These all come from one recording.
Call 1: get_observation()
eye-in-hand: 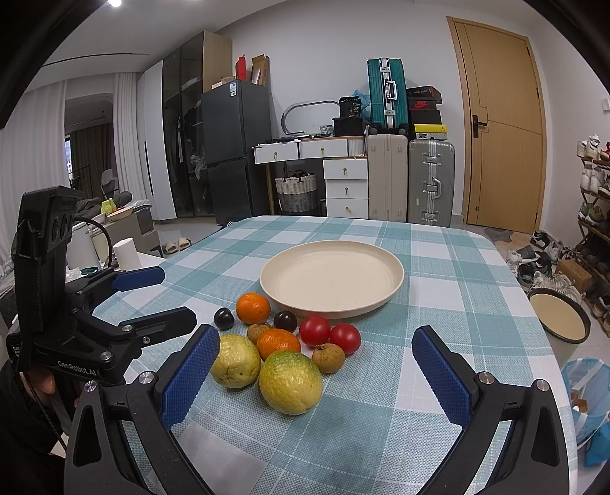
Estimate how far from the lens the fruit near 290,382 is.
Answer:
0.14 metres
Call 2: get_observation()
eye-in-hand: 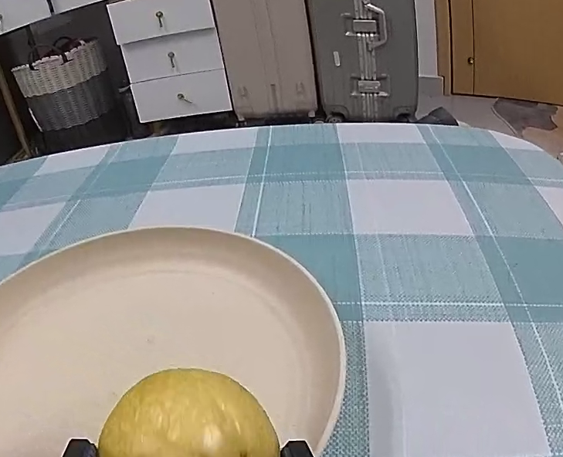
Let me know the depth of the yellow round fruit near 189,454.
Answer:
0.09 metres
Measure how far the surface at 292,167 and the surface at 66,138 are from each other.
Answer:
1.57 metres
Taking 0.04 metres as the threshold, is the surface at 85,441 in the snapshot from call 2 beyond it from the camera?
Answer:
Yes
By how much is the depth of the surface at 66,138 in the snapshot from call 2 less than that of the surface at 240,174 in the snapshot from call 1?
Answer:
0.31 metres
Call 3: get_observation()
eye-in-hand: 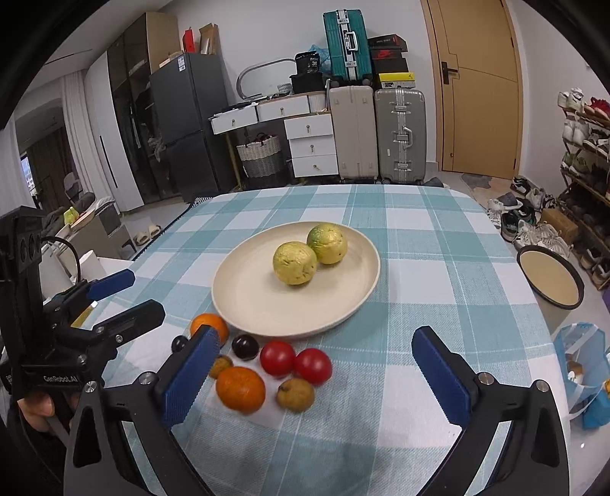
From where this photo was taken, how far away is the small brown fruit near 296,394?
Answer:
0.15 metres
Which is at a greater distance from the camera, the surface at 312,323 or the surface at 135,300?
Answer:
The surface at 135,300
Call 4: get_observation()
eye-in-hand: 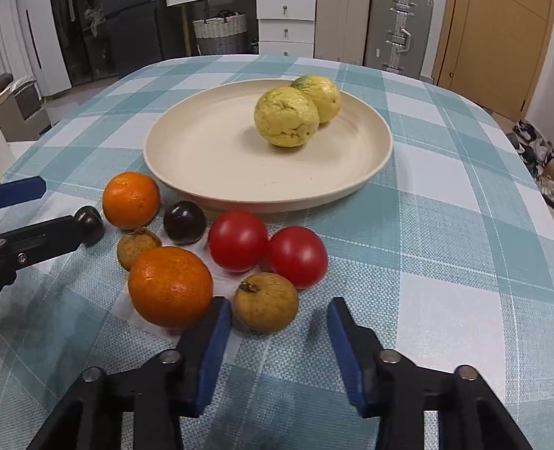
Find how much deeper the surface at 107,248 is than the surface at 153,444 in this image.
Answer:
0.11 metres
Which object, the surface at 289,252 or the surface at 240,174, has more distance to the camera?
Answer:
The surface at 240,174
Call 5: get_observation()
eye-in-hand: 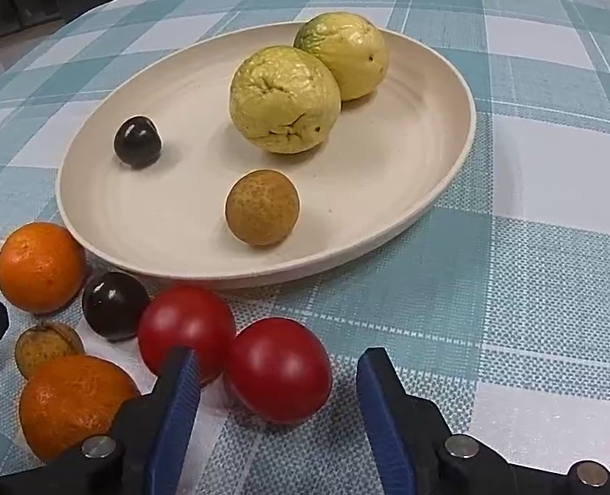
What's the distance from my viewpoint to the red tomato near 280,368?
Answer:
0.12 metres
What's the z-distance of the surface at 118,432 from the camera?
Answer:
0.08 metres
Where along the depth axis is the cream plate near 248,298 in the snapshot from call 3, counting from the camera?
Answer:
0.27 metres
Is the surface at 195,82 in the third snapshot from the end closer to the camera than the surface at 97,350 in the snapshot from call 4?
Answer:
No
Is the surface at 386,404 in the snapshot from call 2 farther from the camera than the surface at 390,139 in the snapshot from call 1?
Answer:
No
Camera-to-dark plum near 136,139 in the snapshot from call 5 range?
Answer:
0.21 metres
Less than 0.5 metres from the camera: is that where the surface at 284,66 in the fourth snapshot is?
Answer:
Yes
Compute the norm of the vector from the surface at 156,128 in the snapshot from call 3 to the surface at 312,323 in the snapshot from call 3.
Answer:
2.59 metres
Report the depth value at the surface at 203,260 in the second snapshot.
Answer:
0.25 metres
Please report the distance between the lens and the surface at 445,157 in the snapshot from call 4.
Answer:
0.22 metres
